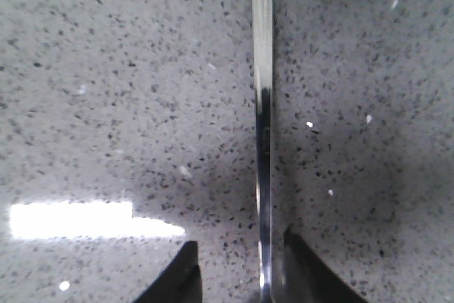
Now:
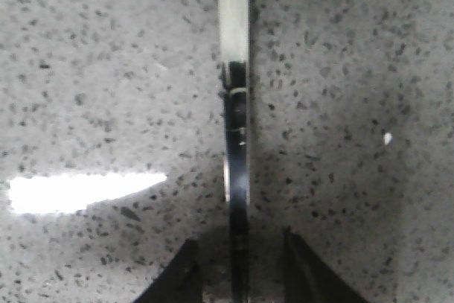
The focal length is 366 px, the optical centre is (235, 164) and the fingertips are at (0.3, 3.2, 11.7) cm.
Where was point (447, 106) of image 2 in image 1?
[410, 96]
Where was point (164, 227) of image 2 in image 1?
[209, 182]
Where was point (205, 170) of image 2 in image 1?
[240, 139]
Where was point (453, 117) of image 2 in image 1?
[414, 105]
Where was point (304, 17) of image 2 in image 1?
[309, 35]
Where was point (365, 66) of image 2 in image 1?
[351, 68]
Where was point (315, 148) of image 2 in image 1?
[317, 125]
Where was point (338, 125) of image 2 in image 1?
[333, 109]
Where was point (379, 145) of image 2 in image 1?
[363, 124]
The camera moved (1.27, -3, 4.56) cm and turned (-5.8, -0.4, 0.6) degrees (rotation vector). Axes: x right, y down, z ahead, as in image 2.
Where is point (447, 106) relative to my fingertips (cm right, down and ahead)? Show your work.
Match in image 1: (410, 96)
Lens distortion: small
Without the rotation = (410, 96) rotated by (5.8, 0.4, -0.6) degrees = (417, 55)
Disparity in y = 55 - 106 = -51 px
Pixels from centre = 55 - 164 = -109 px
Depth = (focal length * move down - pixels from centre * move ahead) / disparity = (366 * (-3) - (-109) * 4.56) / (-51) = (-1098 - (-497.04)) / (-51) = -600.96 / (-51) = 11.8 cm
Right of the camera = (x - centre x) * depth / focal length = (447 - 235) * 11.8 / 366 = 6.8 cm
Down from the camera = (y - centre y) * depth / focal length = (106 - 164) * 11.8 / 366 = -1.9 cm
From the fingertips = (right, down, depth) - fingertips = (6.8, -1.9, 11.8) - (0.3, 3.2, 11.7) = (6.5, -5.1, 0.1) cm
Between the fingers? no
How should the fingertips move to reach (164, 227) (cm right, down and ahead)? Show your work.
Match in image 1: (209, 182)
Lens distortion: small
Without the rotation = (209, 182) rotated by (5.8, 0.4, -0.6) degrees = (212, 145)
Disparity in y = 145 - 227 = -82 px
Pixels from centre = 145 - 164 = -19 px
Depth = (focal length * move down - pixels from centre * move ahead) / disparity = (366 * (-3) - (-19) * 4.56) / (-82) = (-1098 - (-86.64)) / (-82) = -1011.36 / (-82) = 12.3 cm
Right of the camera = (x - centre x) * depth / focal length = (164 - 235) * 12.3 / 366 = -2.4 cm
Down from the camera = (y - centre y) * depth / focal length = (227 - 164) * 12.3 / 366 = 2.1 cm
From the fingertips = (right, down, depth) - fingertips = (-2.4, 2.1, 12.3) - (0.3, 3.2, 11.7) = (-2.7, -1.1, 0.6) cm
Between the fingers? maybe
